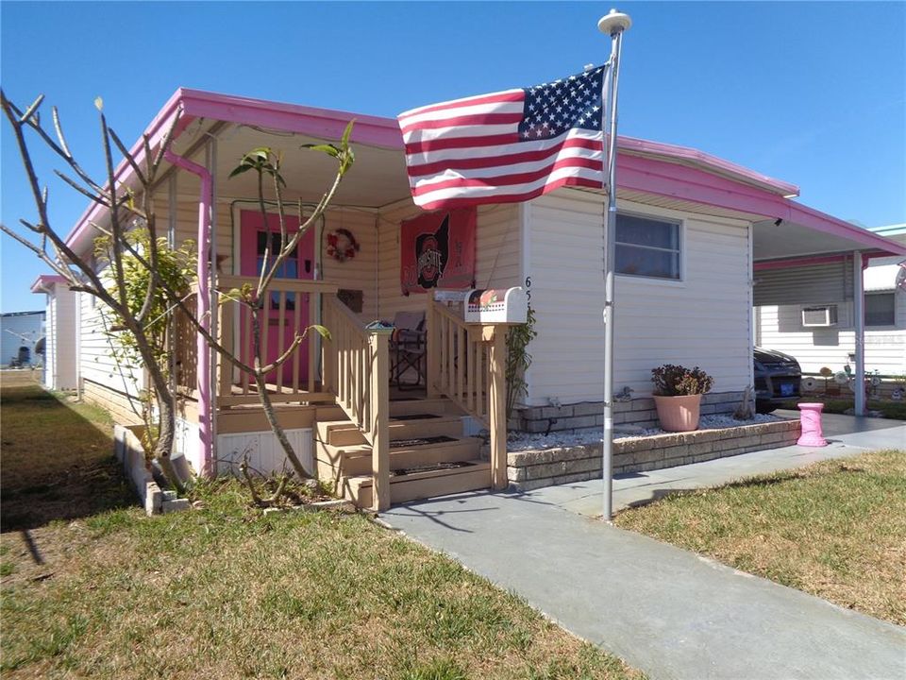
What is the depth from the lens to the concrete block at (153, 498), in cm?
441.4
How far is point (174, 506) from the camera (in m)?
4.426
